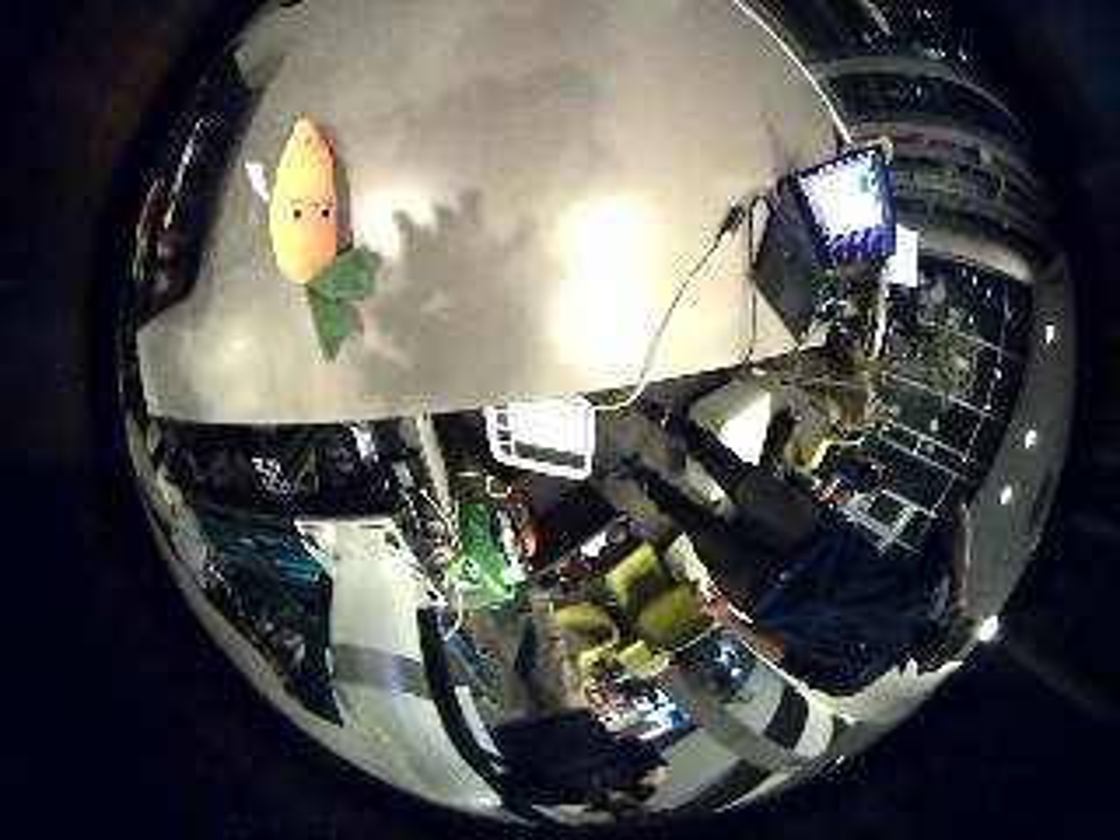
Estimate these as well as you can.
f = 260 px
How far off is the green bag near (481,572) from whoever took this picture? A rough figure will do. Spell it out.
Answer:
Seventy-two centimetres.
